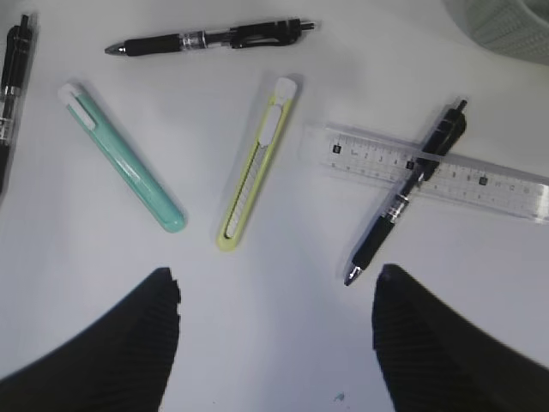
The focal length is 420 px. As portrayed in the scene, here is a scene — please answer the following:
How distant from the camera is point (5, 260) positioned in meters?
0.327

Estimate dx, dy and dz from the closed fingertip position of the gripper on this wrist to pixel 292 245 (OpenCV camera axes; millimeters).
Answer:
(13, 15, 182)

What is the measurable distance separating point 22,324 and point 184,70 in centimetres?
23.2

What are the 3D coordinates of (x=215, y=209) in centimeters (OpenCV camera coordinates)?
(-4.4, 1.4, 30.7)

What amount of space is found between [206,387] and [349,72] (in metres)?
0.252

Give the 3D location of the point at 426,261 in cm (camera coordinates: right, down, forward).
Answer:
(10.5, 5.0, 29.5)

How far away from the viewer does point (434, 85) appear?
287 millimetres

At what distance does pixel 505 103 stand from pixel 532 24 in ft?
0.307

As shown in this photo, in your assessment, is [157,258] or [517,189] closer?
[517,189]

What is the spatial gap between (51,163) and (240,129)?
5.71 inches

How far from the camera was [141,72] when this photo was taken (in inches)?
12.04

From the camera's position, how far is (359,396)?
1.004ft

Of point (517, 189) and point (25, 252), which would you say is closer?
point (517, 189)

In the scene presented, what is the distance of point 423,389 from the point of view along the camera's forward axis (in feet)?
0.280

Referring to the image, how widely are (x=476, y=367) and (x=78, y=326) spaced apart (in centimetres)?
32.3

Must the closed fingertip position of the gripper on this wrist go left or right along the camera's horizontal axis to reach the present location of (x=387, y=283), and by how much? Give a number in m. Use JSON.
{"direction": "right", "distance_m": 0.029}

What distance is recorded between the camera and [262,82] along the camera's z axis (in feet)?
0.976

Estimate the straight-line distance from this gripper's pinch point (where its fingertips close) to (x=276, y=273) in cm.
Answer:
18.8

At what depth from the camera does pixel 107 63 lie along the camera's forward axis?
30.8 cm

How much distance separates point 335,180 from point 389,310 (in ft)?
0.647

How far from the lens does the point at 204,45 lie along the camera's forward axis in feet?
0.960

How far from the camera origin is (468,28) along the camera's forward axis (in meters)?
0.279

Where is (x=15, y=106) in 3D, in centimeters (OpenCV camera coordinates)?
(-19.2, -6.2, 31.2)

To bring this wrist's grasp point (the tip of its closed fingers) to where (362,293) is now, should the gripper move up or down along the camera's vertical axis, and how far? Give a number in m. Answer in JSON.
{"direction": "down", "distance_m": 0.048}
